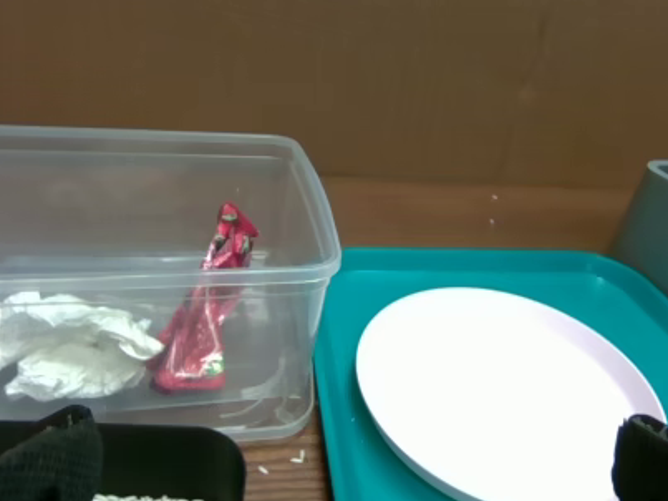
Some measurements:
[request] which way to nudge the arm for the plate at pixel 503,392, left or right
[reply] right
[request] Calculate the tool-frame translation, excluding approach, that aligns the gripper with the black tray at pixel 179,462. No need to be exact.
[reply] 82 mm to the left, 126 mm down
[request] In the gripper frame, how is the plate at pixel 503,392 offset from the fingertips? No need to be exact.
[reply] 90 mm to the right, 159 mm down, 193 mm forward
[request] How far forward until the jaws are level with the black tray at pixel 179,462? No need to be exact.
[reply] about 107 mm
